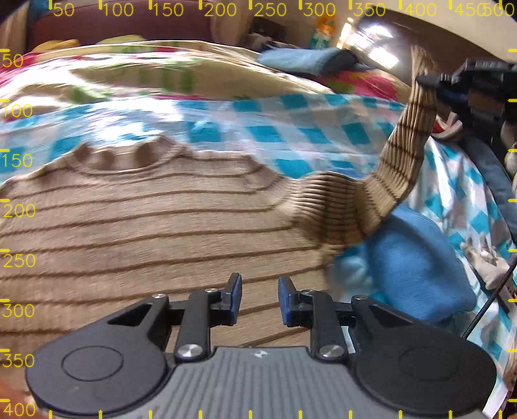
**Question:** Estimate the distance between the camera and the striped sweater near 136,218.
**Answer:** approx. 0.208 m

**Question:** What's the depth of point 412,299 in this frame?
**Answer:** approx. 0.194 m

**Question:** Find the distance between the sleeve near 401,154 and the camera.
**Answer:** approx. 0.229 m

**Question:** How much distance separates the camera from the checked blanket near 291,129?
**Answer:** approx. 0.425 m

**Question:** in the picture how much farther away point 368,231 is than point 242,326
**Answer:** approx. 0.073 m

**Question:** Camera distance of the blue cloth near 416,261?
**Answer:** approx. 0.219 m

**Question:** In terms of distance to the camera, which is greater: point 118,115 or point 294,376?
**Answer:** point 118,115

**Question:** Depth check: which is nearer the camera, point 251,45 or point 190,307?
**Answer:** point 190,307

